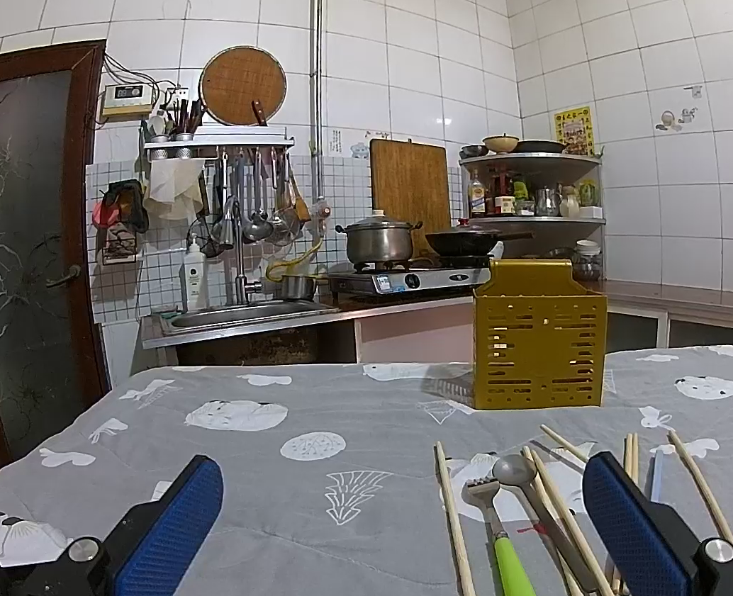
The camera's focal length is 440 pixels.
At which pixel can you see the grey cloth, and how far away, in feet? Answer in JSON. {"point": [259, 594], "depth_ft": 0.6}
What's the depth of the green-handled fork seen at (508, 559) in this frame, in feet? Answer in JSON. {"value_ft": 0.7}
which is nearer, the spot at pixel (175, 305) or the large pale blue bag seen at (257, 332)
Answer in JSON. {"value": null}
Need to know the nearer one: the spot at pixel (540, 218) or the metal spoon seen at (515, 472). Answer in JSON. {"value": "metal spoon seen at (515, 472)"}
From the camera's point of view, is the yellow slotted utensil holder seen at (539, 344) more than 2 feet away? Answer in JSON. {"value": false}
